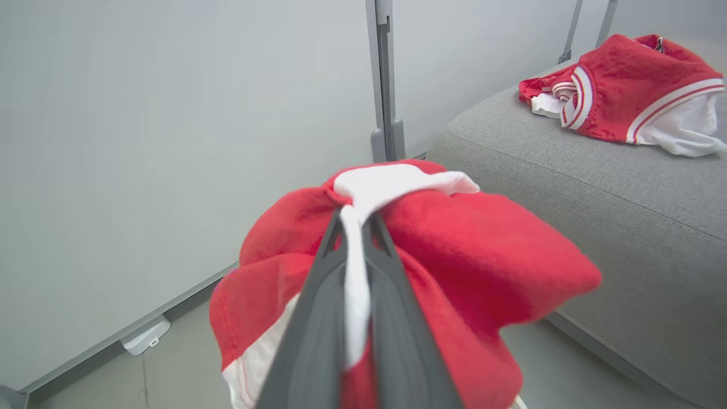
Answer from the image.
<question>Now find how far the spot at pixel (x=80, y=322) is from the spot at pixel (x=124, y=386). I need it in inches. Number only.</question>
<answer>6</answer>
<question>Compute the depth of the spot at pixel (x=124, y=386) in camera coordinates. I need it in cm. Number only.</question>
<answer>53</answer>
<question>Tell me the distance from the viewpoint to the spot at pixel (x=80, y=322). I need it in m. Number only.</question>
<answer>0.51</answer>
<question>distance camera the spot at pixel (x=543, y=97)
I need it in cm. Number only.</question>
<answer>46</answer>
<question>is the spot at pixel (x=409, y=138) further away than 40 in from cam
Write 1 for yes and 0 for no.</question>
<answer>0</answer>
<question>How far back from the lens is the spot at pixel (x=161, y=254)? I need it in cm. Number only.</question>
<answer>55</answer>
